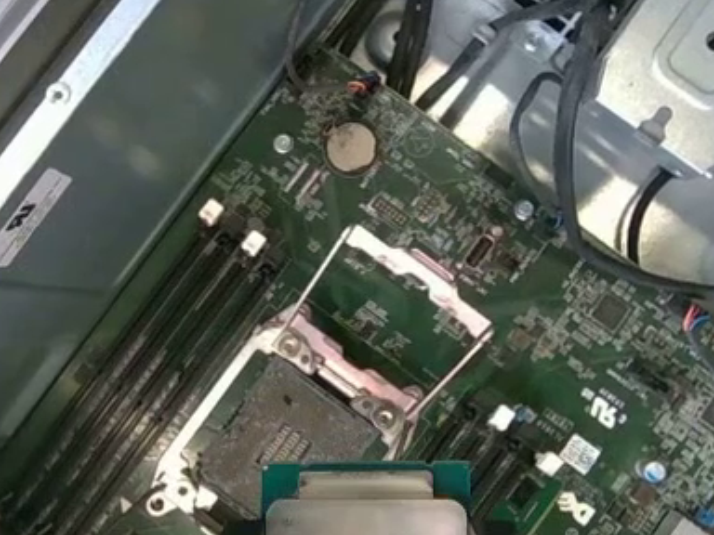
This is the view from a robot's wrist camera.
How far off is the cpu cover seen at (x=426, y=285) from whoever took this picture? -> 11.6 inches.
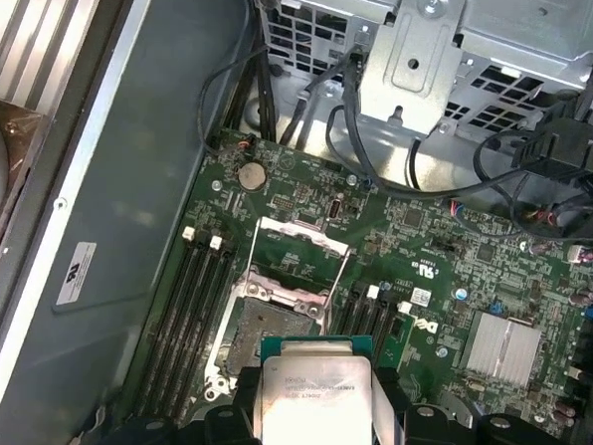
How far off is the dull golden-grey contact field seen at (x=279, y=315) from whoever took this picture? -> 11.2 inches.
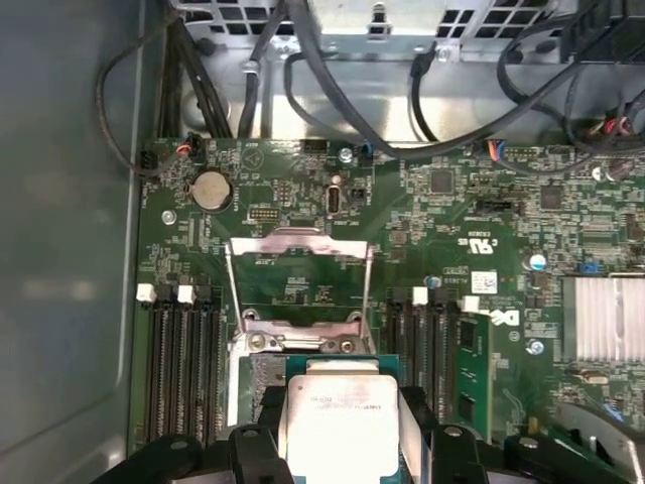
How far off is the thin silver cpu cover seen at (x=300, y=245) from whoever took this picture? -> 8.3 inches.
